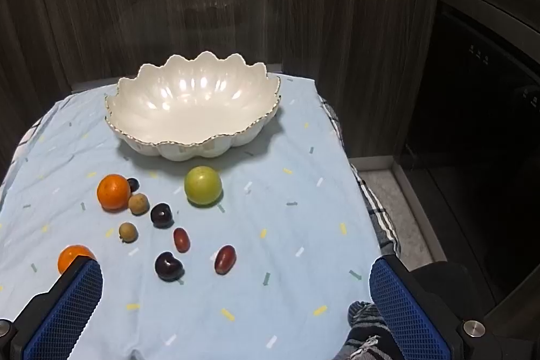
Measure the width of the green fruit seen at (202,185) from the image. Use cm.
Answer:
roughly 5 cm
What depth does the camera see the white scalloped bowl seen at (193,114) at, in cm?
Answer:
Approximately 58 cm.
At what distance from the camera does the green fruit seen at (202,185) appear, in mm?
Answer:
405 mm, roughly.
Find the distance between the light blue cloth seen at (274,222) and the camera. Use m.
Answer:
0.39 m or so.
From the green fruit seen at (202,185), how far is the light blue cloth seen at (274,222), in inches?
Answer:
I'd say 4 in.
